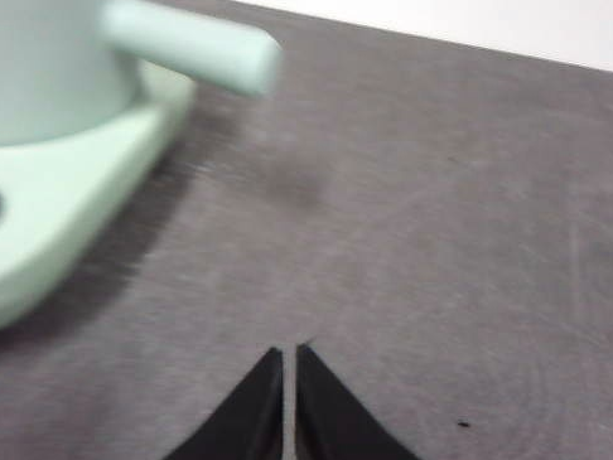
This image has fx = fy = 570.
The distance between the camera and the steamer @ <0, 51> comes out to 246 millimetres.
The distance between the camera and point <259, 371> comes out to 108 millimetres.
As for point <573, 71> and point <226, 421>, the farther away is point <573, 71>.
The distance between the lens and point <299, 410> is 108 millimetres.
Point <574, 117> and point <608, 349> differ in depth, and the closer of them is point <608, 349>.
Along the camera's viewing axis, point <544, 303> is 330 millimetres out.
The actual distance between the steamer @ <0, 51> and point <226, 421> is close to 227 millimetres.
